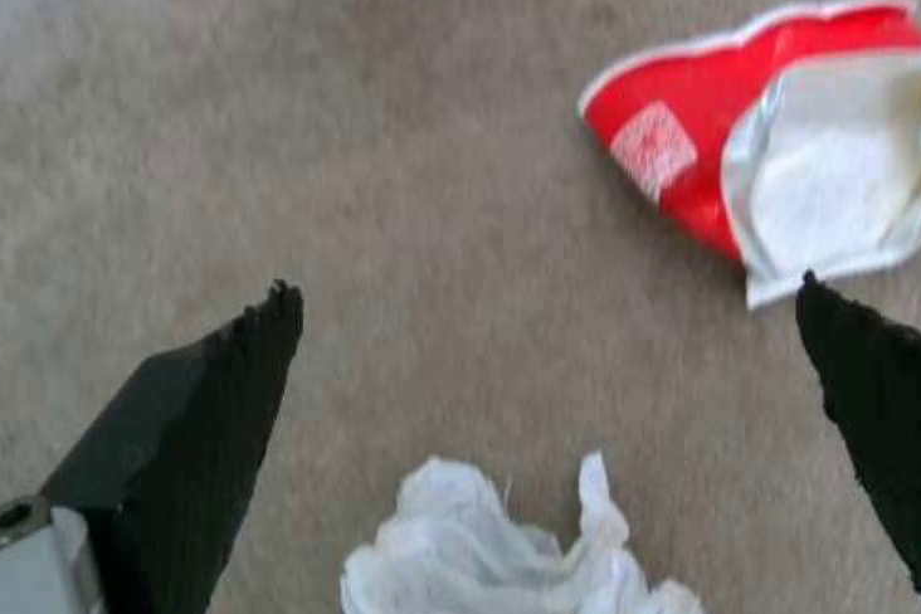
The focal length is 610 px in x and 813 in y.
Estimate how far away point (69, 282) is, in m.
0.27
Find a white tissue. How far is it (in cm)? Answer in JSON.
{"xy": [467, 607], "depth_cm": 19.3}
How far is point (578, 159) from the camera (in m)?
0.28
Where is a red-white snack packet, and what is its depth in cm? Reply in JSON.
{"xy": [803, 135], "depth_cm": 23.5}
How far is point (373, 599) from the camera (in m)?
0.19
